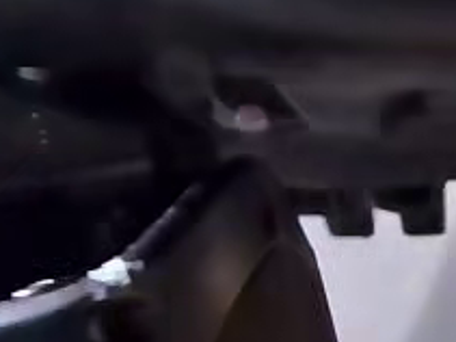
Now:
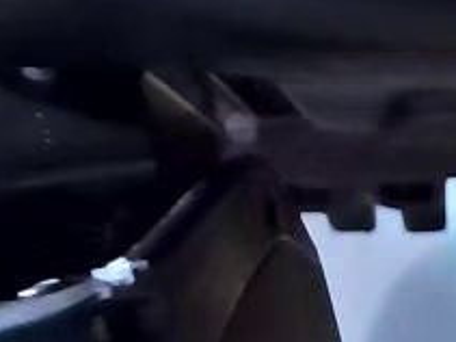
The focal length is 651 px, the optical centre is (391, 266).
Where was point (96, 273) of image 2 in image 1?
on the gripper
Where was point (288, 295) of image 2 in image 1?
on the gripper
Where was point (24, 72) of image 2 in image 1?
on the gripper
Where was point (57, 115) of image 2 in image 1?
on the gripper
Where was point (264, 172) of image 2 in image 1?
on the gripper
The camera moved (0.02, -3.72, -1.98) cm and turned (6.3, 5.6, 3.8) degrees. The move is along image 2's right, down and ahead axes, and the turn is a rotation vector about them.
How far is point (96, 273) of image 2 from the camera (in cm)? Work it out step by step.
Same point in image 1: it moves with the camera, so can't triangulate
Depth by eye: about 5.2 cm
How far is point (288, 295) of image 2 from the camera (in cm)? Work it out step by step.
Same point in image 1: it moves with the camera, so can't triangulate
Depth by eye: about 7.2 cm
